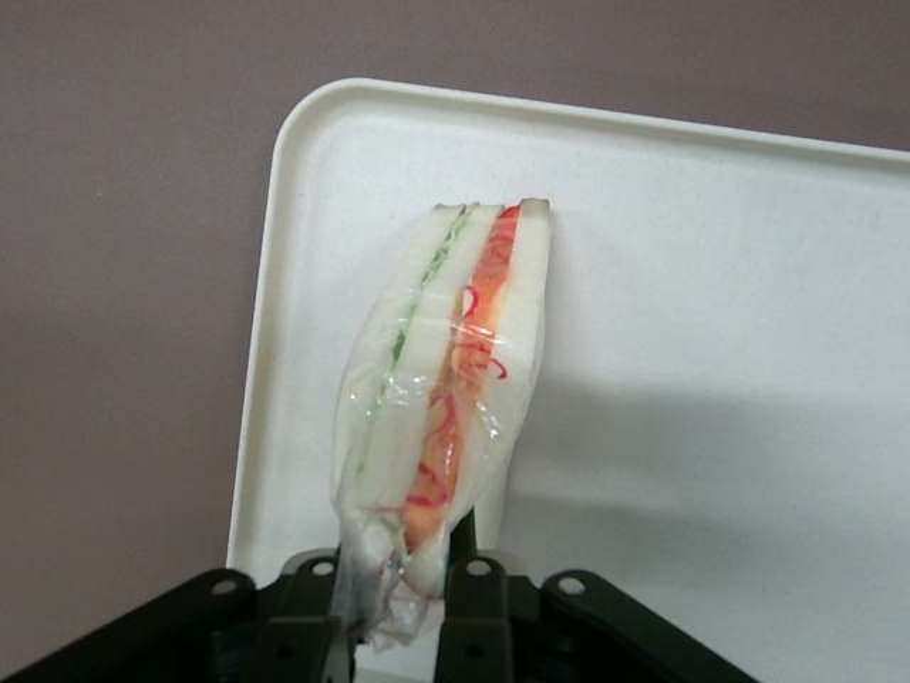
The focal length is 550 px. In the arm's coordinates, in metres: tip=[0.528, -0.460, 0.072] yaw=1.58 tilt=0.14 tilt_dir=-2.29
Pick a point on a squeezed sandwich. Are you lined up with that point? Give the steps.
Squeezed sandwich: at (442, 421)
Going straight down, the gripper lands at: (417, 525)
Error right in the picture ≈ 0.012 m
Error up in the picture ≈ 0.037 m
Picture right, in the arm's axes = (cos(yaw), sin(yaw)) = (cos(1.58), sin(1.58)) = (-0.009, 1.000)
Picture up, in the arm's axes = (-sin(yaw), cos(yaw)) = (-1.000, -0.009)
Move = error right × picture right + error up × picture up = 0.012 × (-0.009, 1.000) + 0.037 × (-1.000, -0.009) = (-0.037, 0.012) m
New position = tip + move = (0.528, -0.460) + (-0.037, 0.012) = (0.491, -0.448) m
Length of the move = √((-0.037)² + 0.012²) = 0.039 m
Lined up (within 0.02 m)? 0.039 ≥ 0.02, so no
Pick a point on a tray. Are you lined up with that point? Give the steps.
Tray: at (740, 285)
Going straight down, the gripper lands at: (417, 525)
Error right in the picture ≈ 0.117 m
Error up in the picture ≈ 0.071 m
Picture right, in the arm's axes = (cos(yaw), sin(yaw)) = (cos(1.58), sin(1.58)) = (-0.009, 1.000)
Picture up, in the arm's axes = (-sin(yaw), cos(yaw)) = (-1.000, -0.009)
Move = error right × picture right + error up × picture up = 0.117 × (-0.009, 1.000) + 0.071 × (-1.000, -0.009) = (-0.072, 0.116) m
New position = tip + move = (0.528, -0.460) + (-0.072, 0.116) = (0.456, -0.344) m
Length of the move = √((-0.072)² + 0.116²) = 0.137 m
Lined up (within 0.02 m)? 0.137 ≥ 0.02, so no
